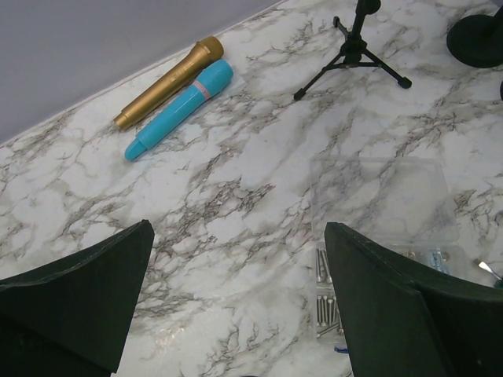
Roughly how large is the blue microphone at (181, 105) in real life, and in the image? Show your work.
True size ≈ 22.9 cm
Edge pixels: (125, 152), (229, 66)
Size in the image = sqrt((229 - 125)^2 + (152 - 66)^2) = 135 px
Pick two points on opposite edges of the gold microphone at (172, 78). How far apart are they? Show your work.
True size ≈ 22.9 cm
Edge pixels: (116, 123), (219, 41)
Size in the image = sqrt((219 - 116)^2 + (123 - 41)^2) = 132 px
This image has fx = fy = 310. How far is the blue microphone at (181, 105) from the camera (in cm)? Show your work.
Depth = focal length * true size / size in the image = 310 * 22.9 / 135 = 52.6 cm
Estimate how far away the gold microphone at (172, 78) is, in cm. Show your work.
Depth = focal length * true size / size in the image = 310 * 22.9 / 132 = 53.8 cm
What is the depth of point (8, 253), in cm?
48.5
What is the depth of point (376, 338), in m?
0.091
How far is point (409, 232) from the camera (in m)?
0.455
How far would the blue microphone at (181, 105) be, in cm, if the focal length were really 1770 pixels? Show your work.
Depth = focal length * true size / size in the image = 1770 * 22.9 / 135 = 300.2 cm
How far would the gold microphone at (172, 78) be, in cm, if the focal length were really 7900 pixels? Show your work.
Depth = focal length * true size / size in the image = 7900 * 22.9 / 132 = 1370.5 cm
